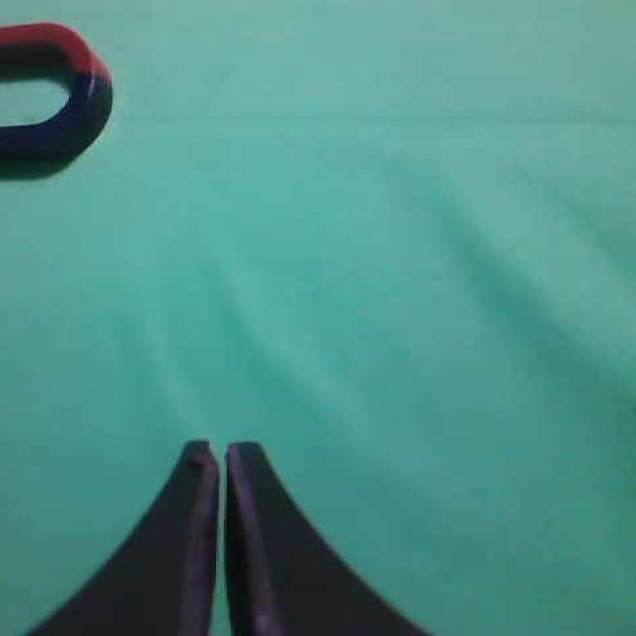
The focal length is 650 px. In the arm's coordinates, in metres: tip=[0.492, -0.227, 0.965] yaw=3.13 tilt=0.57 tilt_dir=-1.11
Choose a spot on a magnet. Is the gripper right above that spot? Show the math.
Magnet: at (90, 104)
Spot straight below the gripper: (317, 381)
Error right in the picture ~ -0.103 m
Error up in the picture ~ 0.129 m
Picture right, in the arm's axes = (cos(yaw), sin(yaw)) = (cos(3.13), sin(3.13)) = (-1.000, 0.012)
Picture up, in the arm's axes = (-sin(yaw), cos(yaw)) = (-0.012, -1.000)
Move = error right * picture right + error up * picture up = -0.103 * (-1.000, 0.012) + 0.129 * (-0.012, -1.000) = (0.101, -0.130) m
Target = tip + move = (0.492, -0.227) + (0.101, -0.130) = (0.593, -0.357) m
Distance to move = sqrt(0.101**2 + (-0.130)**2) = 0.165 m
Lined up (within 0.02 m)? 0.165 >= 0.02, so no
